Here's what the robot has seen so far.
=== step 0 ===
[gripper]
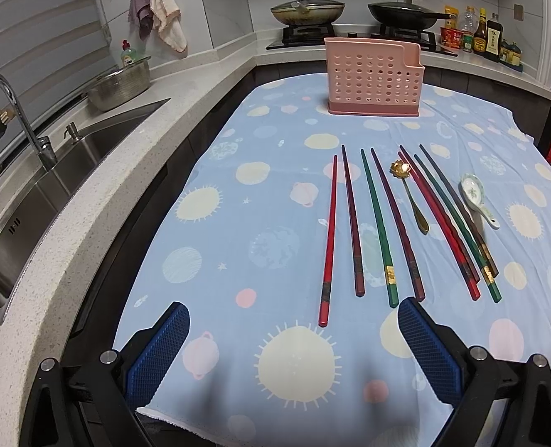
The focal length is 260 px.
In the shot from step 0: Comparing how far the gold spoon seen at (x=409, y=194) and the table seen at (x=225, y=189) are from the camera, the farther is the table.
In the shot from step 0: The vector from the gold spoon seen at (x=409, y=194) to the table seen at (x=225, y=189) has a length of 23.8 centimeters.
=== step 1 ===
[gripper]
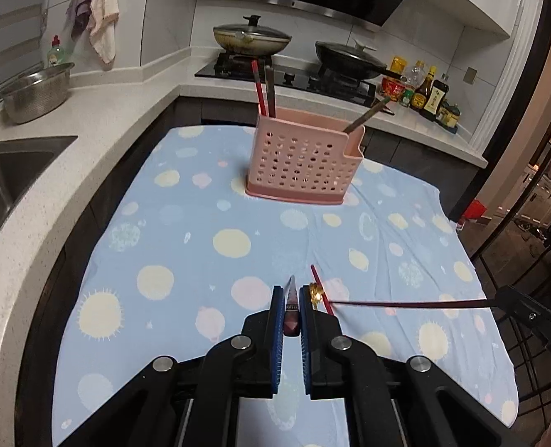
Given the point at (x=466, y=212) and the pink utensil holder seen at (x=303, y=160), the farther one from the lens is the point at (x=466, y=212).
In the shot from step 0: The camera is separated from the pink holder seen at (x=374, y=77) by 37.5 centimeters.
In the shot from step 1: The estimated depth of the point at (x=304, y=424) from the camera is 20.1 centimeters.
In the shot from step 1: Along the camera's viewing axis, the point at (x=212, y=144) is 52.5 centimeters out.
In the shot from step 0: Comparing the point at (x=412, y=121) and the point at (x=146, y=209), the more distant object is the point at (x=412, y=121).
